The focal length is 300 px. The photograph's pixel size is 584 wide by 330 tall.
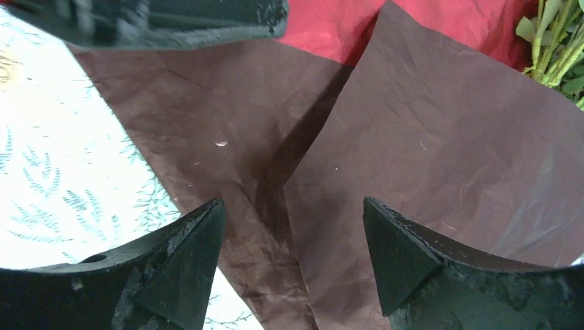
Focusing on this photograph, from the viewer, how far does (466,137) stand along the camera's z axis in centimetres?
20.4

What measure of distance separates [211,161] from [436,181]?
5.63 inches

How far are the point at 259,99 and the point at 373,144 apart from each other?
7.4 centimetres

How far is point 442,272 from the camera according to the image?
7.0 centimetres

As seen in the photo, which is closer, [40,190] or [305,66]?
[40,190]

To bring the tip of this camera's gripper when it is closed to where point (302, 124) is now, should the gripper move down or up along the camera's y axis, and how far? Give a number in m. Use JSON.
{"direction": "up", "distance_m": 0.046}

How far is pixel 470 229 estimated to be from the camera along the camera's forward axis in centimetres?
18.9

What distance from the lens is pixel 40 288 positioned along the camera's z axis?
0.045m

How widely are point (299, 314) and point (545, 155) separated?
200mm

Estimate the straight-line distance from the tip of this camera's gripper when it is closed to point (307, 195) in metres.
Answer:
0.013

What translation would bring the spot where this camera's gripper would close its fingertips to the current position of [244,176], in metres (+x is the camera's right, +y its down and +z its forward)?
(-0.029, -0.014, 0.029)

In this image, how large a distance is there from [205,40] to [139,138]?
10.6cm

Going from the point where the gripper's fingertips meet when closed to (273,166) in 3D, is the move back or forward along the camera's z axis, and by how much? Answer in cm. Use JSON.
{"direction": "forward", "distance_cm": 3.5}

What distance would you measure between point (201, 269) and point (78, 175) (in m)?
0.090

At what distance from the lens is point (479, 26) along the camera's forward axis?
251 millimetres

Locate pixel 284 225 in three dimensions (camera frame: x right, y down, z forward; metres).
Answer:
(-0.006, 0.036, 0.188)

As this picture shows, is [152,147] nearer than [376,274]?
No

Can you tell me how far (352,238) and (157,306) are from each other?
0.378 ft

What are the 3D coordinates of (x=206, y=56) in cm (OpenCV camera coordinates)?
(-5.0, -6.4, 17.0)

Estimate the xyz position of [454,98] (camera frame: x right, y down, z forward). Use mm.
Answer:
(113, -49, 209)

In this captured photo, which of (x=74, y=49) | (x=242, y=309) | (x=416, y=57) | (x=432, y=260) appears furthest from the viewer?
(x=416, y=57)

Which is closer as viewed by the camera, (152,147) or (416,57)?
(152,147)

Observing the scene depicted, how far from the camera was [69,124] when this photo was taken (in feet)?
0.488

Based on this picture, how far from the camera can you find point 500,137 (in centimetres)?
20.5

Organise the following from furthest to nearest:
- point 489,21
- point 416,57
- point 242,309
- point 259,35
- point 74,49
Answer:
point 489,21 > point 416,57 > point 242,309 > point 74,49 > point 259,35

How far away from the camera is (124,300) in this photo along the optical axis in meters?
0.064

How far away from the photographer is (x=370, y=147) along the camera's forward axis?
0.179 metres
